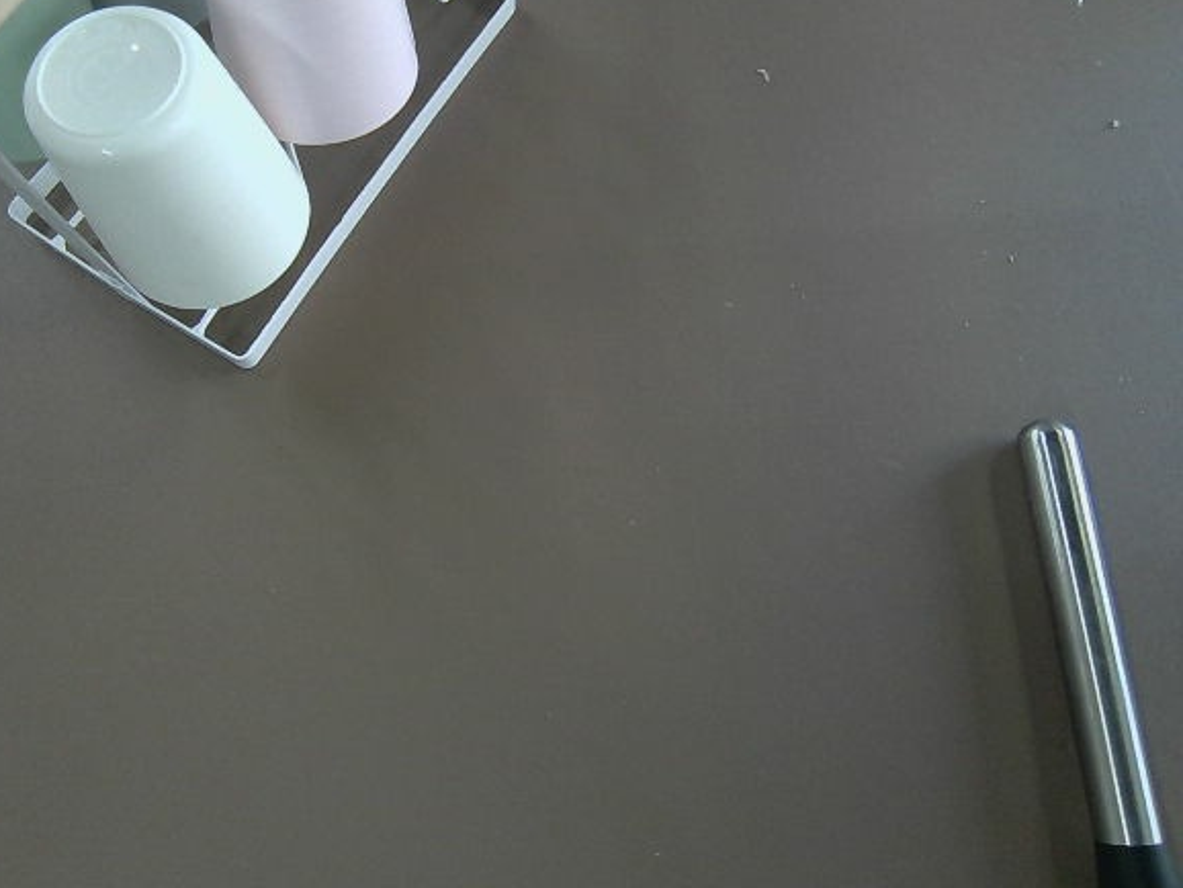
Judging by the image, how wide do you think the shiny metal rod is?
The shiny metal rod is approximately 2.4 centimeters in width.

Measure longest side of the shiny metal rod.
Measured end to end, the shiny metal rod is approximately 17.2 centimeters.

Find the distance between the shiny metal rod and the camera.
The shiny metal rod sits 37.7 centimeters from the camera.

